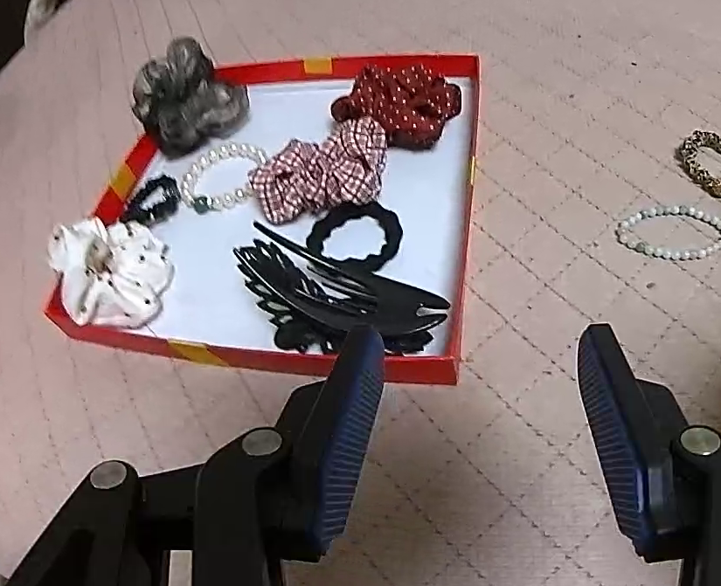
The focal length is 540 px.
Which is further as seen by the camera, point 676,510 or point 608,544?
point 608,544

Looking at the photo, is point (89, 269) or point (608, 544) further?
point (89, 269)

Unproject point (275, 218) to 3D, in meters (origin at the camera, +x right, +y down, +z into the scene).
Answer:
(-0.054, -0.045, 0.338)

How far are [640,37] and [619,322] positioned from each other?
30.9 cm

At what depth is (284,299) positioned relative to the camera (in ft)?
0.851

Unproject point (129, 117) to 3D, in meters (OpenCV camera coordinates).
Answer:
(-0.235, -0.158, 0.478)

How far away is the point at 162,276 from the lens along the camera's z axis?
0.329 metres

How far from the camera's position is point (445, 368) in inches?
9.87

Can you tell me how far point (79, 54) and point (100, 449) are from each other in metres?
0.561

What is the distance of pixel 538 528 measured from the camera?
21.4 centimetres

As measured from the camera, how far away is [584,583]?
0.640 ft

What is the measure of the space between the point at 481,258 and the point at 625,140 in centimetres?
14.9

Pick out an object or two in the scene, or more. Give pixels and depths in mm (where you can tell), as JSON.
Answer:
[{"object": "leopard-print scrunchie", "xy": [703, 147], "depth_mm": 319}, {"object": "pearl bracelet", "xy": [221, 179]}, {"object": "pale bead bracelet", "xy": [624, 235]}, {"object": "red tray", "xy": [463, 218], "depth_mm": 320}]

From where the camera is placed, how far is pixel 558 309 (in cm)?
27.6

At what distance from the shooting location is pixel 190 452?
0.888 ft

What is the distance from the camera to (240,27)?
0.546 m

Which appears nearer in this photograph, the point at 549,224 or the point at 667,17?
the point at 549,224

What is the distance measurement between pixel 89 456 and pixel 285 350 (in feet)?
0.458
